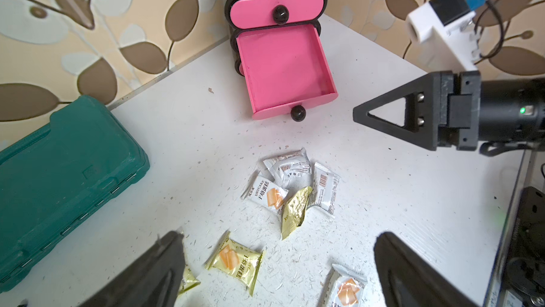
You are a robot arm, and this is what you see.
Q: left or right of the gripper, the white packet at (346,284)?
a: right
b: left
A: a
Q: If I'm looking through this camera, how far away is the shiny round black ball knob at (280,13)?
a: 37 centimetres
b: 70 centimetres
A: a
Q: Determine the axial distance between the fingertips and the white packet at (346,284).
a: 2 centimetres
b: 5 centimetres
c: 10 centimetres
A: c
